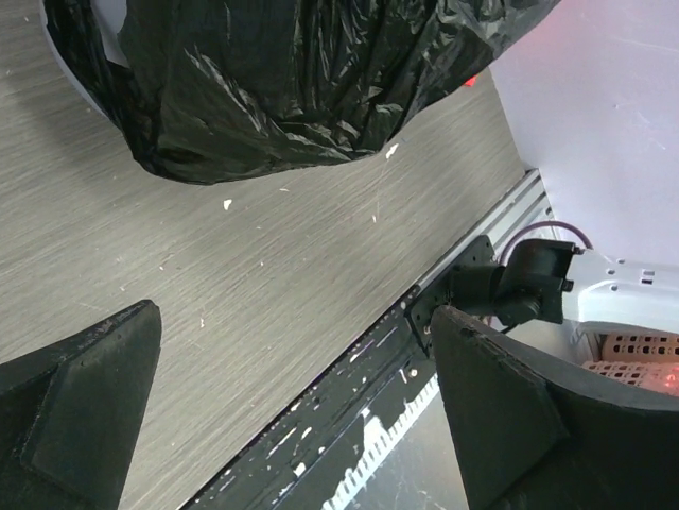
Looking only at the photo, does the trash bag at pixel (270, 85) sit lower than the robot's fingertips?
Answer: No.
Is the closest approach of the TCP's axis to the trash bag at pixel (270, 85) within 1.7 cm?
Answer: No
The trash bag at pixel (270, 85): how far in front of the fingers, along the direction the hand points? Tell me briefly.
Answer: About 7.4 cm along the axis.
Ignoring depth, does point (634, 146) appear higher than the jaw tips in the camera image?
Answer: Yes.
